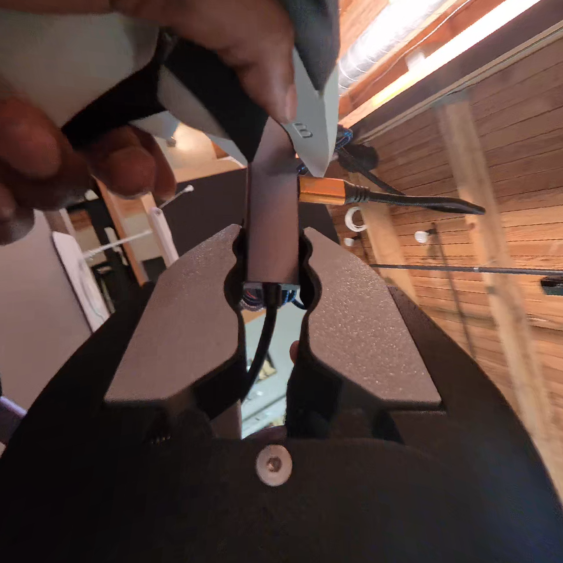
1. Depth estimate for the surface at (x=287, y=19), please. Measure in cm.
7.1 cm
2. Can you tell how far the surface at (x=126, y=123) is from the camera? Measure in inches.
4.0 in
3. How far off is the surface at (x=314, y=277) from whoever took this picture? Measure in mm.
98 mm
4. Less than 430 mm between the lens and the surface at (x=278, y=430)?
yes
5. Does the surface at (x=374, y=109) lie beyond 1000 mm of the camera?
yes
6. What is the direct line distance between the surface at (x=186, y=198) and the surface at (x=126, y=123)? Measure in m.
0.518 m
